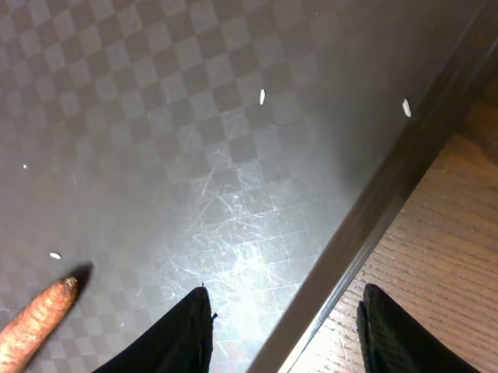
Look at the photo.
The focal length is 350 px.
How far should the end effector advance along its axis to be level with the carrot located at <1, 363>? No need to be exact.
7 cm
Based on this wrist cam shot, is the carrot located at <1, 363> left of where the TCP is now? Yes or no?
Yes
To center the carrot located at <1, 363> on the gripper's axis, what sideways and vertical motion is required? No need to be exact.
17 cm to the left, 11 cm down
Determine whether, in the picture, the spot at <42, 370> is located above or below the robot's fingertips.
Below
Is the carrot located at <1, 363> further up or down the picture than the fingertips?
Down
